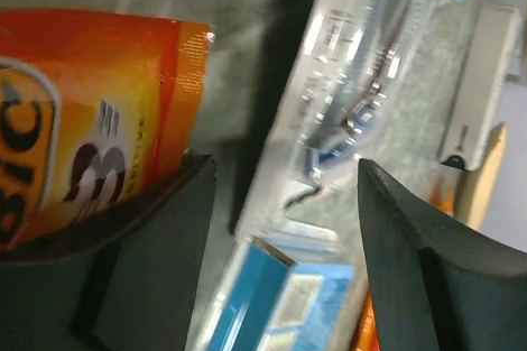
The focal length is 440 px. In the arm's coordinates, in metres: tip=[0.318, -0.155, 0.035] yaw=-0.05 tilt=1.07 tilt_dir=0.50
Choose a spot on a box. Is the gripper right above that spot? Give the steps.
Box: at (279, 313)
Going straight down, the gripper lands at: (261, 159)
Offset right in the image: about 0.004 m
Offset up in the image: about -0.075 m
Image right, in the arm's axes = (cos(yaw), sin(yaw)) = (cos(-0.05), sin(-0.05)) = (0.999, -0.050)
Image up, in the arm's axes = (-sin(yaw), cos(yaw)) = (0.050, 0.999)
Move = offset right * image right + offset up * image up = 0.004 * (0.999, -0.050) + (-0.075) * (0.050, 0.999) = (0.000, -0.075) m
Target = tip + move = (0.318, -0.155) + (0.000, -0.075) = (0.318, -0.230) m
Length of the move = sqrt(0.000^2 + (-0.075)^2) = 0.075 m
Lined up (within 0.02 m)? 0.075 >= 0.02, so no
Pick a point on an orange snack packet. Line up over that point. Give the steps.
Orange snack packet: at (71, 105)
Going straight down, the gripper lands at: (261, 159)
Offset right in the image: about -0.067 m
Offset up in the image: about 0.046 m
Image right, in the arm's axes = (cos(yaw), sin(yaw)) = (cos(-0.05), sin(-0.05)) = (0.999, -0.050)
Image up, in the arm's axes = (-sin(yaw), cos(yaw)) = (0.050, 0.999)
Move = offset right * image right + offset up * image up = -0.067 * (0.999, -0.050) + 0.046 * (0.050, 0.999) = (-0.065, 0.049) m
Target = tip + move = (0.318, -0.155) + (-0.065, 0.049) = (0.253, -0.106) m
Length of the move = sqrt((-0.065)^2 + 0.049^2) = 0.081 m
Already lined up (within 0.02 m)? 0.081 >= 0.02, so no
